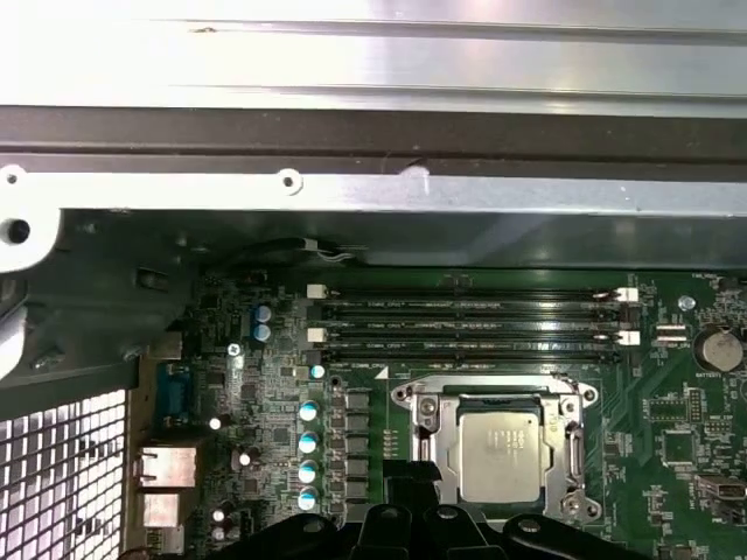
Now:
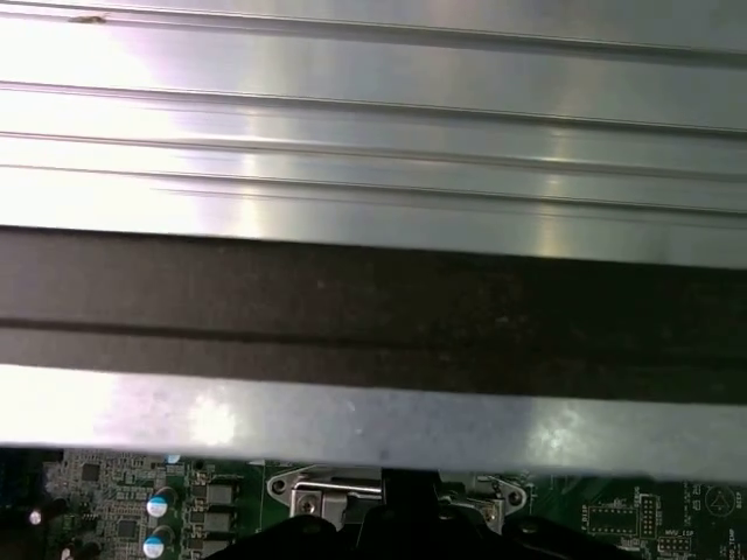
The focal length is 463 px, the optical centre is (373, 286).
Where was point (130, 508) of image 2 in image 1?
[281, 418]
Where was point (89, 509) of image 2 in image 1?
[248, 420]
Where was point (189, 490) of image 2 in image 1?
[328, 402]
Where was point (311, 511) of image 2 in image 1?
[431, 410]
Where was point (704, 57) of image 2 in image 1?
[717, 37]
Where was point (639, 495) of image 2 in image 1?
[687, 389]
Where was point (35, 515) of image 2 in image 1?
[214, 420]
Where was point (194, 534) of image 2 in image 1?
[335, 437]
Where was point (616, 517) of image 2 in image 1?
[670, 407]
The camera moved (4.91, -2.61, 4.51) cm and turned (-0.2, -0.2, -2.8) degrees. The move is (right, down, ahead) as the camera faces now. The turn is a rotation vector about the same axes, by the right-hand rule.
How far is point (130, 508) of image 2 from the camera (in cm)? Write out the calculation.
In image 1: (281, 418)
Lens distortion: small
With the camera's turn undone = (281, 418) rotated by (0.2, 0.2, 2.8) degrees = (276, 412)
Parallax in x = 276 - 130 = 146 px
Pixels from centre = 276 - 373 = -97 px
Depth = (focal length · move right - pixels from centre · move ahead) / parallax = (463 · 4.91 - (-97) · 4.51) / 146 = (2273.33 - (-437.47)) / 146 = 2710.8 / 146 = 18.6 cm
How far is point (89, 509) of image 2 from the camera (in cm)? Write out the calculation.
In image 1: (248, 420)
Lens distortion: small
With the camera's turn undone = (248, 420) rotated by (0.2, 0.2, 2.8) degrees = (244, 412)
Parallax in x = 244 - 89 = 155 px
Pixels from centre = 244 - 373 = -129 px
Depth = (focal length · move right - pixels from centre · move ahead) / parallax = (463 · 4.91 - (-129) · 4.51) / 155 = (2273.33 - (-581.79)) / 155 = 2855.12 / 155 = 18.4 cm
